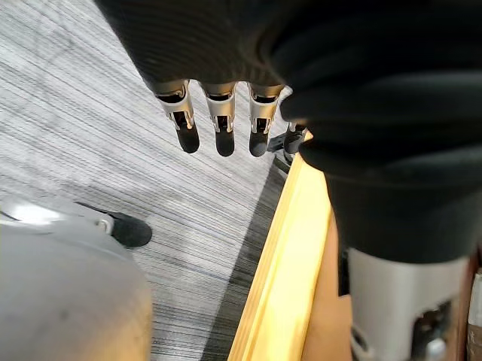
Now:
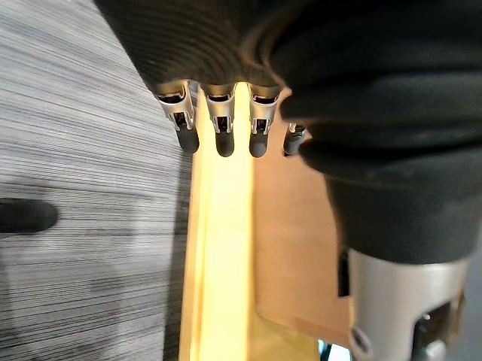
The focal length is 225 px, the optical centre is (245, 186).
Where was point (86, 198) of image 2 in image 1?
[168, 223]
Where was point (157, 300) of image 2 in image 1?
[193, 336]
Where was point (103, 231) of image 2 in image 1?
[171, 255]
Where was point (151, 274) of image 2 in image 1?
[195, 308]
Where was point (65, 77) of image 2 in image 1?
hidden
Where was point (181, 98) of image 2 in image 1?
on the gripper
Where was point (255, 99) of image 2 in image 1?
on the gripper
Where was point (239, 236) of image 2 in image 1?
[290, 300]
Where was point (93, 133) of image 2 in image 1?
[190, 170]
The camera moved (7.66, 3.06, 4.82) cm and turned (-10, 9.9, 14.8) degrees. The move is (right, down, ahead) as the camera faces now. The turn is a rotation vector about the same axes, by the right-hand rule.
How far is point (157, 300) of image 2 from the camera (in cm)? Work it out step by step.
Match in image 1: (193, 336)
Lens distortion: small
With the camera's turn undone = (193, 336) rotated by (10, -9.9, -14.8) degrees = (192, 302)
Disparity in x = 192 - 157 = 35 px
Pixels from centre = 192 - 245 = -53 px
Depth = (focal length * move right - pixels from centre * move ahead) / disparity = (225 * 7.66 - (-53) * 4.82) / 35 = (1723.5 - (-255.46)) / 35 = 1978.96 / 35 = 56.5 cm
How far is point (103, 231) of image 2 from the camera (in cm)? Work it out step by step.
Match in image 1: (171, 255)
Lens distortion: small
With the camera's turn undone = (171, 255) rotated by (10, -9.9, -14.8) degrees = (146, 239)
Disparity in x = 146 - 103 = 43 px
Pixels from centre = 146 - 245 = -99 px
Depth = (focal length * move right - pixels from centre * move ahead) / disparity = (225 * 7.66 - (-99) * 4.82) / 43 = (1723.5 - (-477.18)) / 43 = 2200.68 / 43 = 51.2 cm
